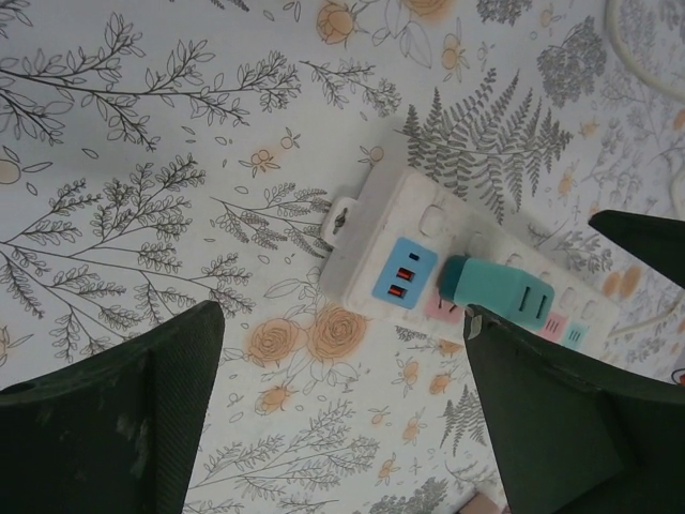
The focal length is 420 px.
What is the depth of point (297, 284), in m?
0.226
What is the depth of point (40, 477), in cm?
6.3
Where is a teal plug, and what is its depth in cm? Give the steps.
Location: (505, 289)
Opposite edges: (442, 271), (550, 308)
Apparent span = √((550 - 442)² + (308 - 271)²) = 114 px
Real span ≈ 5.9 cm
Depth = focal length × real span / apparent span = 420 × 5.9 / 114 = 21.7 cm
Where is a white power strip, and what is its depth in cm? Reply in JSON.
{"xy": [400, 203], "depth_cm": 20.4}
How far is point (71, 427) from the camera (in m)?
0.067
